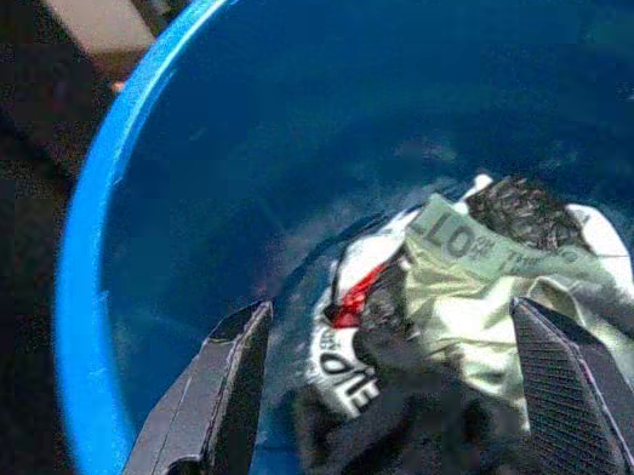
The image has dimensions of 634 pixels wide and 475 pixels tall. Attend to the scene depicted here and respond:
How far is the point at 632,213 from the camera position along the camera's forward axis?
1.044 feet

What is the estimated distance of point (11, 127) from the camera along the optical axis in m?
0.273

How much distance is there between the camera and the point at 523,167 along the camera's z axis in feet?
1.123

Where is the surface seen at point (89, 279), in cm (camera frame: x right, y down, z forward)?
(-6.9, 1.3, 15.0)

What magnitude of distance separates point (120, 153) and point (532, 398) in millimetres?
149

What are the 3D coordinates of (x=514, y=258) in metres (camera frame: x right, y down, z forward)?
(0.126, 0.014, 0.310)

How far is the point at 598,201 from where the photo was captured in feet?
1.086

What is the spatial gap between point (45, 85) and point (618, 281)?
381 millimetres

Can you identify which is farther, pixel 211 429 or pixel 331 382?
pixel 331 382

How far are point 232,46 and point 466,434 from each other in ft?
0.631

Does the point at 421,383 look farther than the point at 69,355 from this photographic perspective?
Yes

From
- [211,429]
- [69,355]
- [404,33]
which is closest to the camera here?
[211,429]

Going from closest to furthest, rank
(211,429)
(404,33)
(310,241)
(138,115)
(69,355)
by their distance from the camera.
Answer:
(211,429) → (69,355) → (138,115) → (404,33) → (310,241)

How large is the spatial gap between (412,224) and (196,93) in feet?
0.550

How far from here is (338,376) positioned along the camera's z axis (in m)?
0.282

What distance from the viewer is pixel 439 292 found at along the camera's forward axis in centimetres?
30.1

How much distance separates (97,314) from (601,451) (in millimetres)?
129

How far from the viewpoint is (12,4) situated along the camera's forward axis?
0.291 metres

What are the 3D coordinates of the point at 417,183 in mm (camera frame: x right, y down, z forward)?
(73, -39, 359)

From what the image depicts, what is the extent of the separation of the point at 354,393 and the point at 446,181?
17.2cm

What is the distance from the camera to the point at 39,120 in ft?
0.969

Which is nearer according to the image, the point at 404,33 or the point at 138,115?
the point at 138,115

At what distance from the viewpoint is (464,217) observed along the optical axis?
32.9 cm
